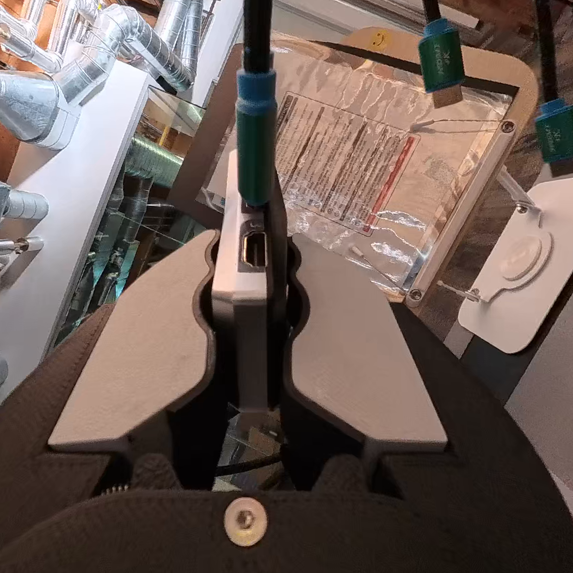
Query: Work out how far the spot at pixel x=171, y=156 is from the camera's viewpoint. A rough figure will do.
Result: About 4.7 metres
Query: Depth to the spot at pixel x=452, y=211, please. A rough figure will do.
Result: About 0.4 metres
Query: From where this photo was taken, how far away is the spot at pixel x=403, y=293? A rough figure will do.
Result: About 0.4 metres
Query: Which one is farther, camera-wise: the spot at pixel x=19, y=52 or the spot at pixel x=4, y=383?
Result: The spot at pixel x=4, y=383
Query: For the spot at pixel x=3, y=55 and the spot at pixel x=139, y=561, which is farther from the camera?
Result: The spot at pixel x=3, y=55
